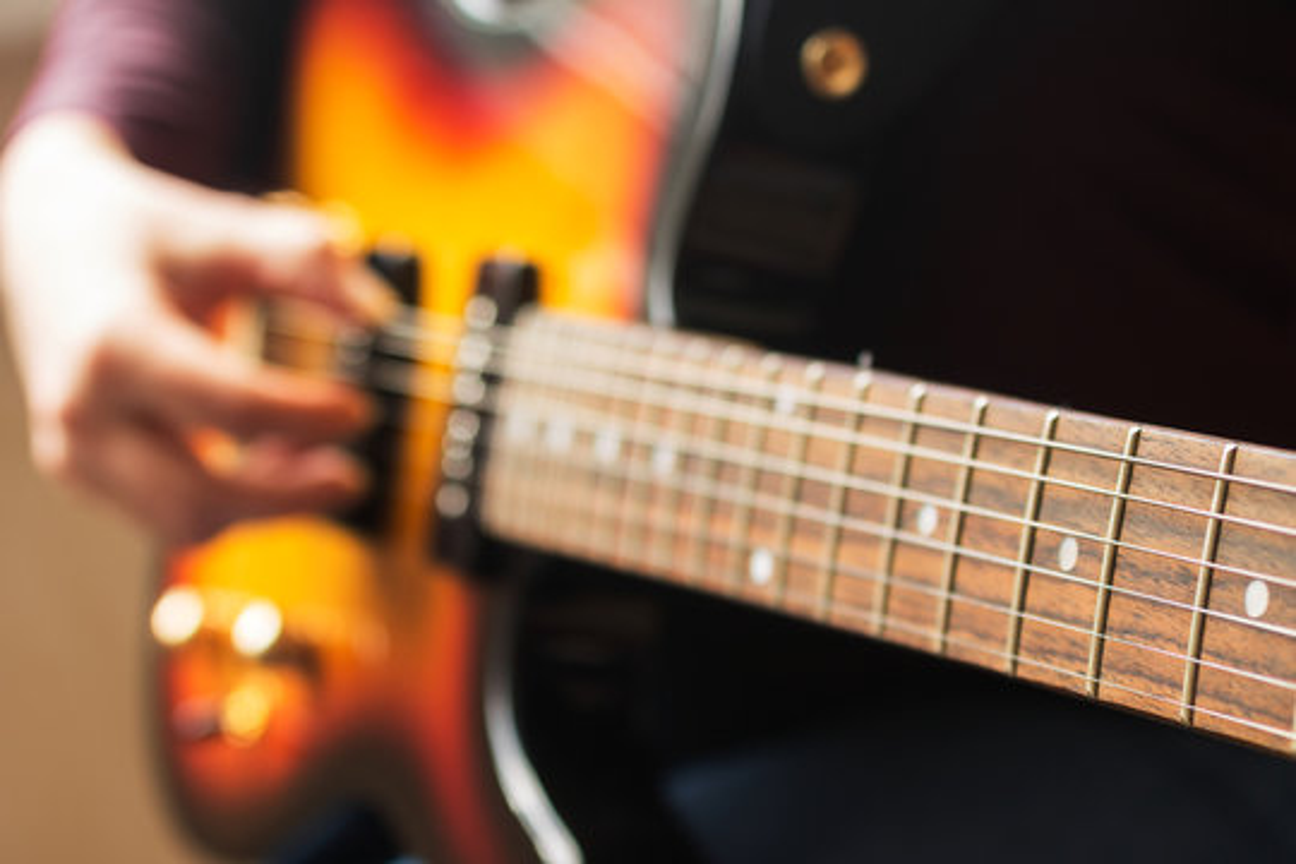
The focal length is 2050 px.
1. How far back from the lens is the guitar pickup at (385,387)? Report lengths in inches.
Roughly 24.0 in
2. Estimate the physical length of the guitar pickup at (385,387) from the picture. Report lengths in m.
Roughly 0.085 m
